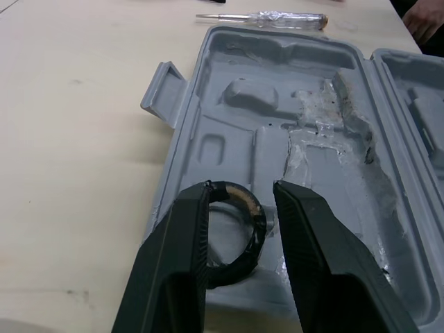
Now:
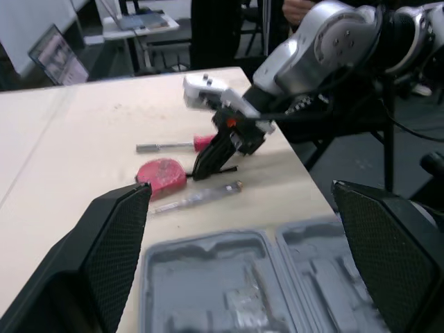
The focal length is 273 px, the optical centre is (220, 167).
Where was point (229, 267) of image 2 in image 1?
[302, 75]
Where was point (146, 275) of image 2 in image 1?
[208, 47]
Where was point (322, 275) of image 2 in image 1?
[424, 101]
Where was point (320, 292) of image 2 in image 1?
[418, 114]
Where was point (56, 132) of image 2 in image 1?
out of view
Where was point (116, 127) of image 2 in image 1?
out of view
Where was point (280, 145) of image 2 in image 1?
[380, 6]
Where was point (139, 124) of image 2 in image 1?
out of view
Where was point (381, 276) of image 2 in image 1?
on the gripper
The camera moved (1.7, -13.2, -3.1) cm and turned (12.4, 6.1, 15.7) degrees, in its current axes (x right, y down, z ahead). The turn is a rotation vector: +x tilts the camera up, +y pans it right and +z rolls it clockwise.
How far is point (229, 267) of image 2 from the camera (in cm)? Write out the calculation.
Match in image 1: (302, 75)
Lens distortion: small
Corrected for the turn = (302, 75) rotated by (-12.4, -6.1, -15.7) degrees = (250, 125)
Parallax in y = 125 - 267 = -142 px
Pixels from centre = 125 - 167 = -42 px
Depth = (focal length · move down - pixels from centre · move ahead) / parallax = (273 · (-13.2) - (-42) · (-3.1)) / (-142) = (-3603.6 - 130.2) / (-142) = -3733.8 / (-142) = 26.3 cm
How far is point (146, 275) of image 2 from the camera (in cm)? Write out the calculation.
Match in image 1: (208, 47)
Lens distortion: small
Corrected for the turn = (208, 47) rotated by (-12.4, -6.1, -15.7) degrees = (158, 121)
Parallax in y = 121 - 275 = -154 px
Pixels from centre = 121 - 167 = -46 px
Depth = (focal length · move down - pixels from centre · move ahead) / parallax = (273 · (-13.2) - (-46) · (-3.1)) / (-154) = (-3603.6 - 142.6) / (-154) = -3746.2 / (-154) = 24.3 cm
